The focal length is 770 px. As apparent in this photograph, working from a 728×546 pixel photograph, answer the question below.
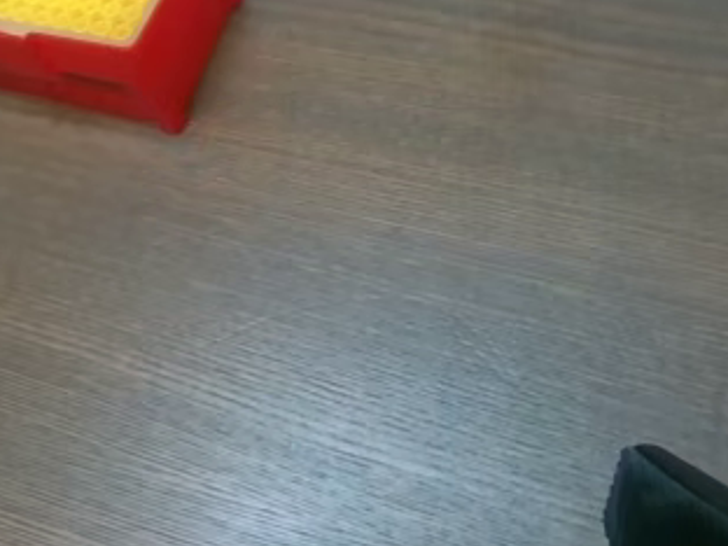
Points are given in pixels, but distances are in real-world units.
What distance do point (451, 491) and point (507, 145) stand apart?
13.4 centimetres

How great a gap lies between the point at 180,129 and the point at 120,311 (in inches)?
3.28

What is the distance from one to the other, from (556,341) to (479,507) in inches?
2.48

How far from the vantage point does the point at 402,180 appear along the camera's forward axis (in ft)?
1.00

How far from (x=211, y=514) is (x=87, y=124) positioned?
17.7cm

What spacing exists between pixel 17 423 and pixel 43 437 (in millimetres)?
12

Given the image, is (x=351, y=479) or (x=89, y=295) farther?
(x=89, y=295)

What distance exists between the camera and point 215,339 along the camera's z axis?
0.29 meters

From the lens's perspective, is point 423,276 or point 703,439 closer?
point 703,439

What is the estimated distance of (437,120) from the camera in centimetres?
31.4

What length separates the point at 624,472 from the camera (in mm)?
103

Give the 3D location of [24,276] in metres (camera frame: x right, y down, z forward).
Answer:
(-0.140, 0.002, 0.303)

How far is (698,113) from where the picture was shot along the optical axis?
306 mm

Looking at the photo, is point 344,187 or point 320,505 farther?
point 344,187

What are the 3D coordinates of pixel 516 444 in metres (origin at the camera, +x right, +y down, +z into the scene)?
(0.050, 0.057, 0.266)

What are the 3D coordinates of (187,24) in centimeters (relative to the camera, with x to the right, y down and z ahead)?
(-7.3, -10.3, 30.5)

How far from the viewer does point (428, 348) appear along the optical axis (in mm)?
280

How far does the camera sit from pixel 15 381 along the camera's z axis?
28.7 centimetres

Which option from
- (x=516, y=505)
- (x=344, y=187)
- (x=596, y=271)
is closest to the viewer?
(x=516, y=505)

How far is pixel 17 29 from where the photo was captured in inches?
10.97

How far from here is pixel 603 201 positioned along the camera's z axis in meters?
0.30

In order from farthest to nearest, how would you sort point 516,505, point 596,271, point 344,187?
point 344,187 → point 596,271 → point 516,505

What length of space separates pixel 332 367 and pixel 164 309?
0.230 feet
